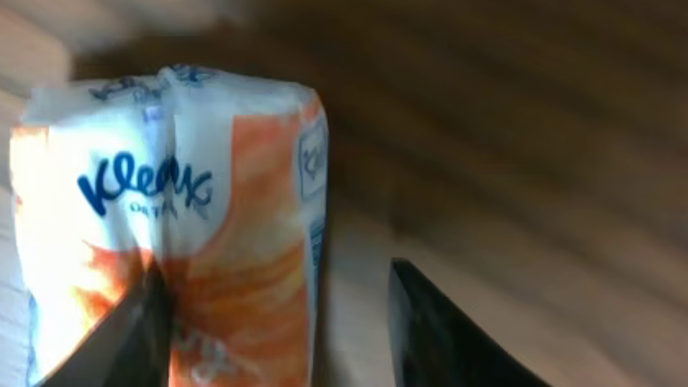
Q: distance gripper fingertips→the orange-and-white packet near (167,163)?
A: Roughly 3.5 centimeters
